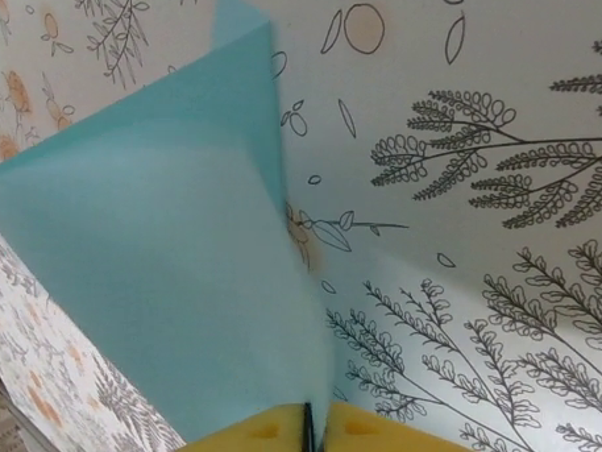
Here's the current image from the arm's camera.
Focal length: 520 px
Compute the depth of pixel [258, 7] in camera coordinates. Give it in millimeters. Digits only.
113

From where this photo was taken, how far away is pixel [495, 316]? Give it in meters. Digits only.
0.103

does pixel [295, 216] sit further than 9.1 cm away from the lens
yes

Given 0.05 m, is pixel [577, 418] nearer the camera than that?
no

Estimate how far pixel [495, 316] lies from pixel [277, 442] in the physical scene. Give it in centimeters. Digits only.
5.4

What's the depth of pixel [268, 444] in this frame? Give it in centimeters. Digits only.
7.3

